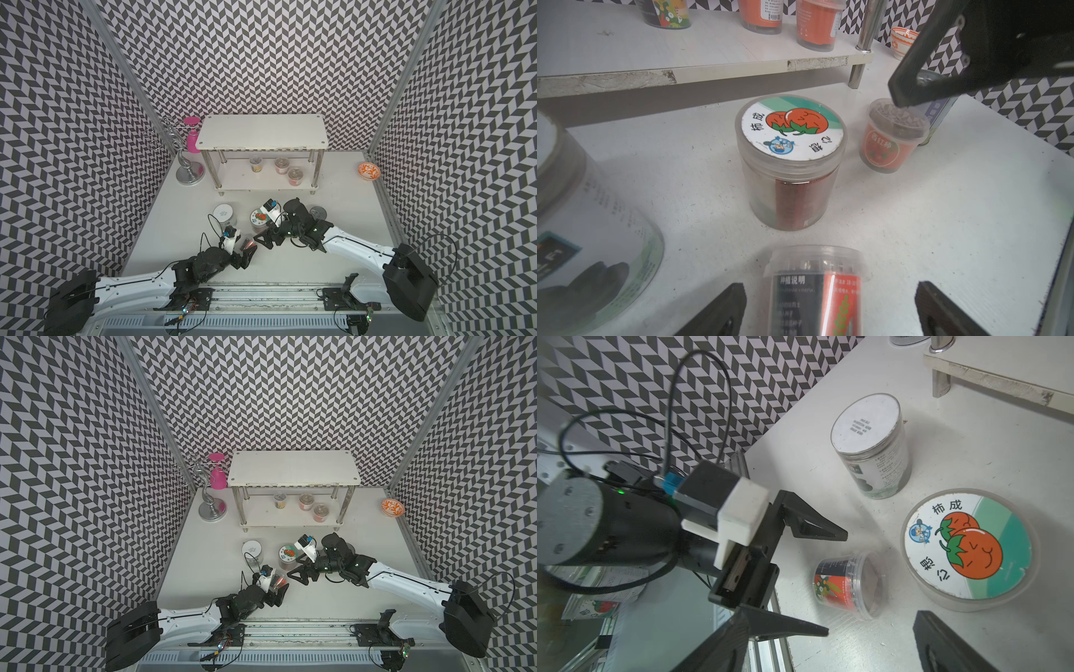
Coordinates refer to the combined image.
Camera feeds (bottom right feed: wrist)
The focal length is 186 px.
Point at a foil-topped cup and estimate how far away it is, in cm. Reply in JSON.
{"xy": [845, 586], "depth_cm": 19.6}
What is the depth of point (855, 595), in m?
0.188
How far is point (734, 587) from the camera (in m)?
0.160
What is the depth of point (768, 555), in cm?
18.3
